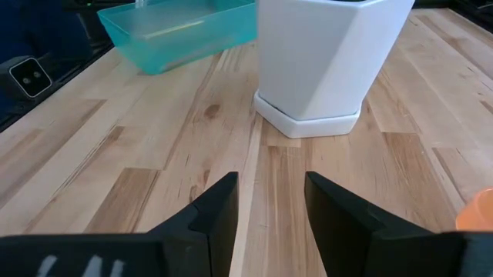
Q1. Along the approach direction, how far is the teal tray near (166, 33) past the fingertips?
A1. Around 12.0 inches to go.

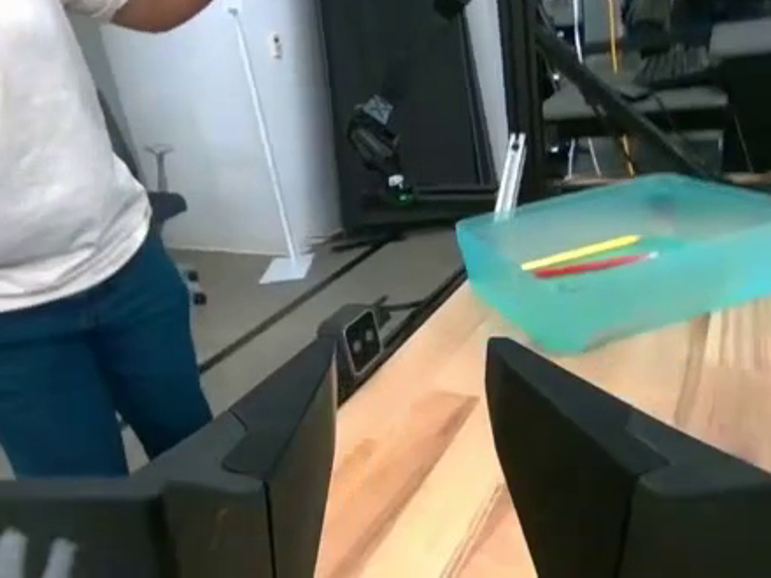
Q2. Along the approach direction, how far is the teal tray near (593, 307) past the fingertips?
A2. Around 11.5 inches to go.

